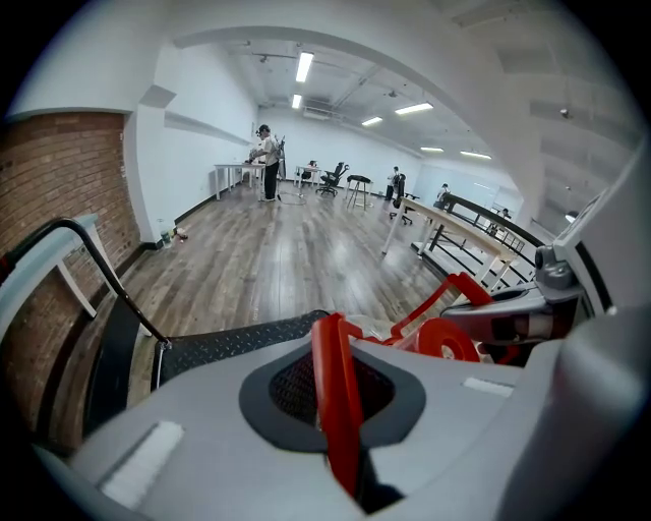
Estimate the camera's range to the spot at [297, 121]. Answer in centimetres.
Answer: about 455.4 centimetres
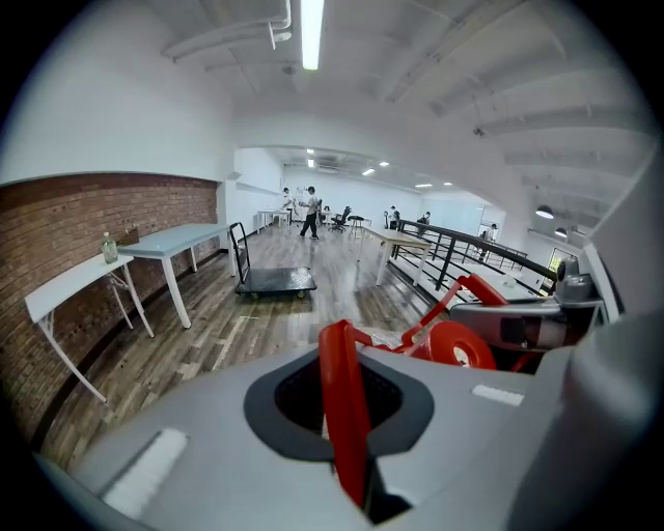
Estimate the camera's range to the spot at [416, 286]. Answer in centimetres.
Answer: about 242.8 centimetres
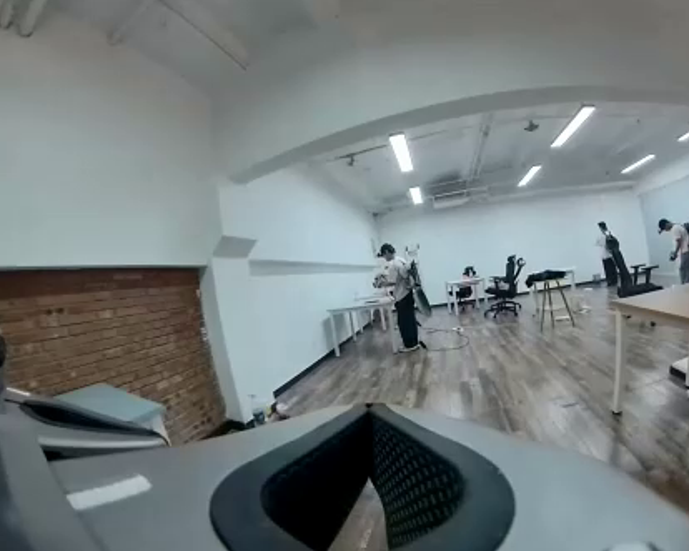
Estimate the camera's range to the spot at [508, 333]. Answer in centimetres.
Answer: about 309.3 centimetres
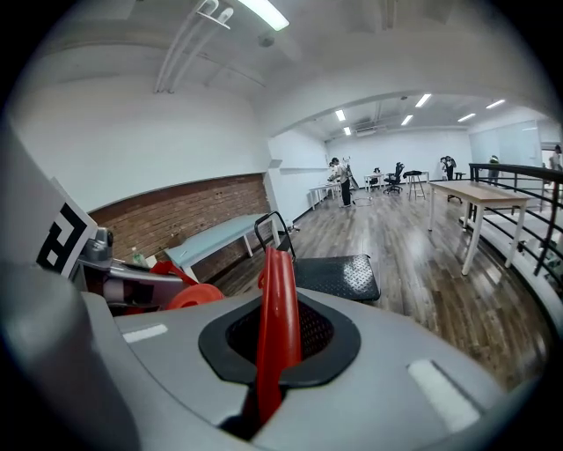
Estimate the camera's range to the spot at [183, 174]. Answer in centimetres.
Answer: about 133.0 centimetres
